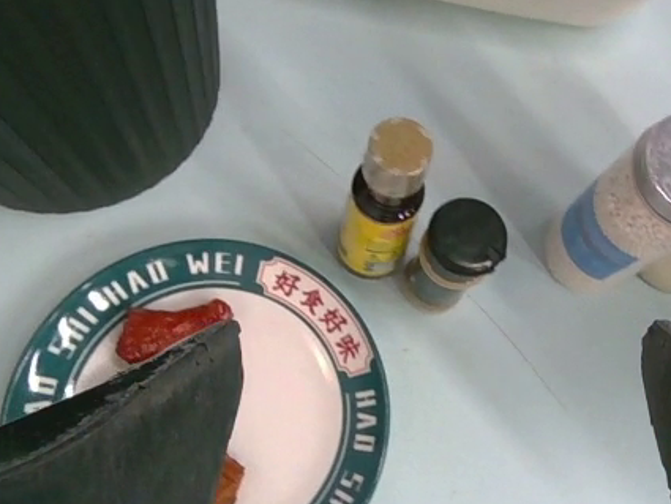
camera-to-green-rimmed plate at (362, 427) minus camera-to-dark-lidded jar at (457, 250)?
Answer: The difference in camera distance, the green-rimmed plate at (362, 427) minus the dark-lidded jar at (457, 250), is 0.061 m.
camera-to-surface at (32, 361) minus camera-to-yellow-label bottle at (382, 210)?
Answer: The difference in camera distance, the surface at (32, 361) minus the yellow-label bottle at (382, 210), is 0.063 m.
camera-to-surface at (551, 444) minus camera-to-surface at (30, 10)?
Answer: The difference in camera distance, the surface at (551, 444) minus the surface at (30, 10), is 0.159 m.
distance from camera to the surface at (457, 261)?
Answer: The depth of the surface at (457, 261) is 0.328 m.
